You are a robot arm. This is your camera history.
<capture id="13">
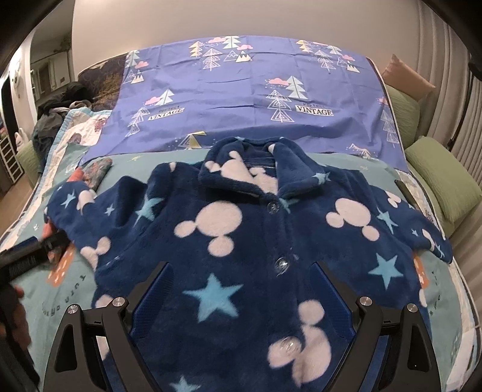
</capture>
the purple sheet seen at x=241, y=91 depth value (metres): 0.636
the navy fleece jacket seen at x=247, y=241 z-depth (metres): 0.210
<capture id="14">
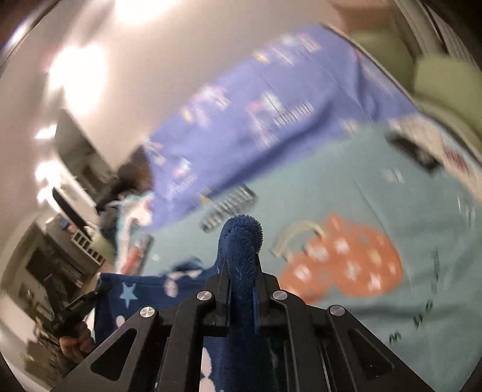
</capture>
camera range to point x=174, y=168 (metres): 1.071
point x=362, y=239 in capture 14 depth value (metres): 0.187
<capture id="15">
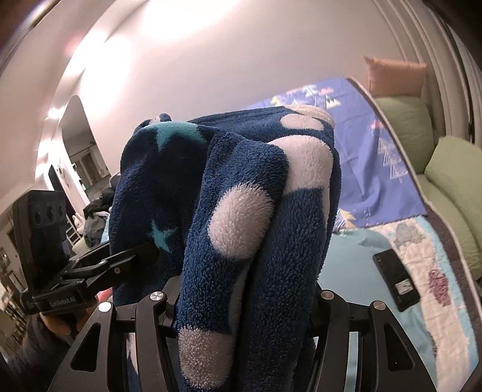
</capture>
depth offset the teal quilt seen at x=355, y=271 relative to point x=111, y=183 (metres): -0.948
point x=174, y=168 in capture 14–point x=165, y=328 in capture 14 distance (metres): 1.123
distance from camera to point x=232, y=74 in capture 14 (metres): 0.864
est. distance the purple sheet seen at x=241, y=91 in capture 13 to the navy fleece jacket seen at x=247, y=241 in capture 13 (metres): 0.671
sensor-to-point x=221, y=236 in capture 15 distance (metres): 0.060
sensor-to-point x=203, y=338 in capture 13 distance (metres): 0.132
